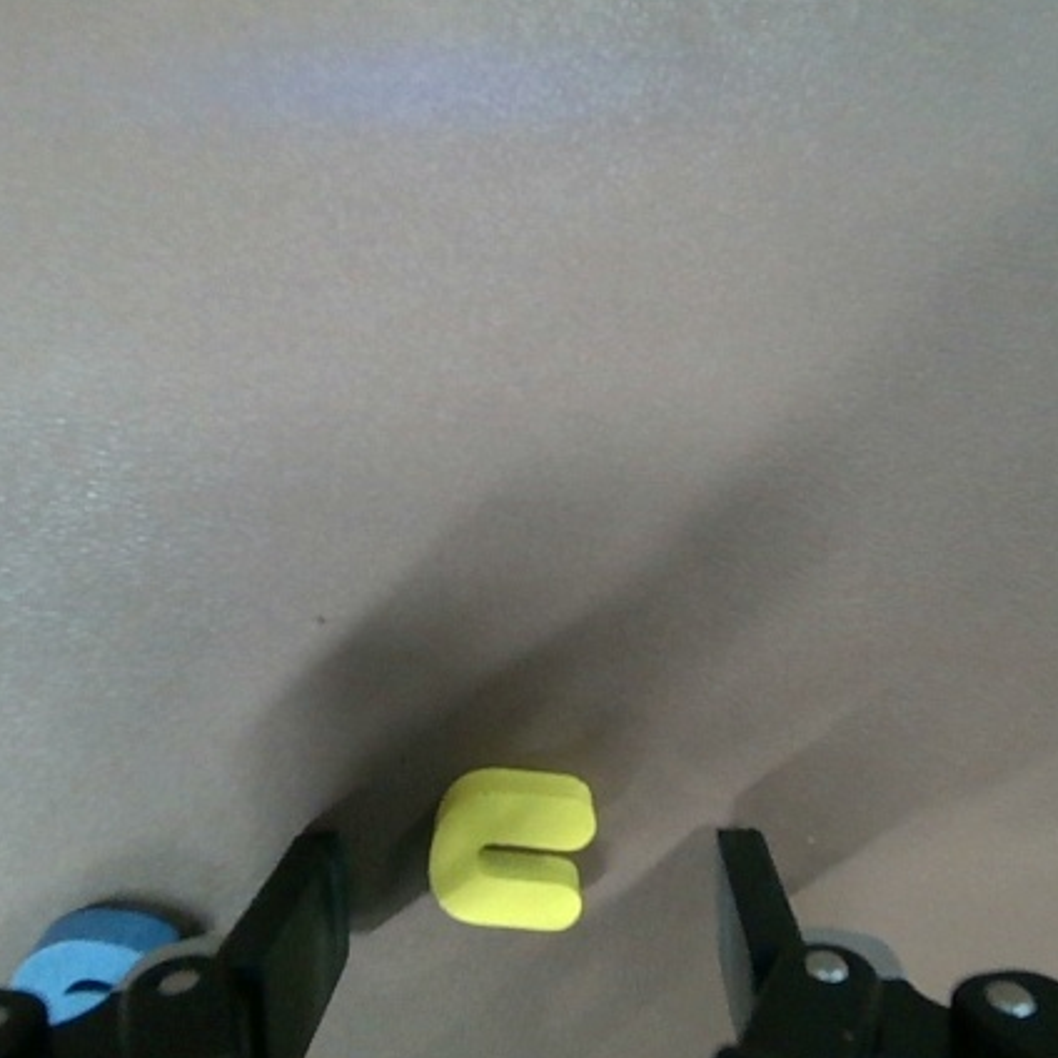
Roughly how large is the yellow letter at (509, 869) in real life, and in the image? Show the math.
Actual span ≈ 2.4 cm
Edges: (503, 926), (520, 770)
Apparent span = √((520 - 503)² + (926 - 770)²) = 157 px
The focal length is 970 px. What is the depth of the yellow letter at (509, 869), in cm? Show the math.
Distance from the camera = focal length · actual span / apparent span = 970 · 2.4 / 157 = 14.8 cm
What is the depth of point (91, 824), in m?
0.149
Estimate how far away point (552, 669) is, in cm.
14.8
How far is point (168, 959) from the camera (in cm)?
11.4
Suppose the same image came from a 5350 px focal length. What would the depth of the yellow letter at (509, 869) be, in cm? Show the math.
Distance from the camera = focal length · actual span / apparent span = 5350 · 2.4 / 157 = 81.8 cm
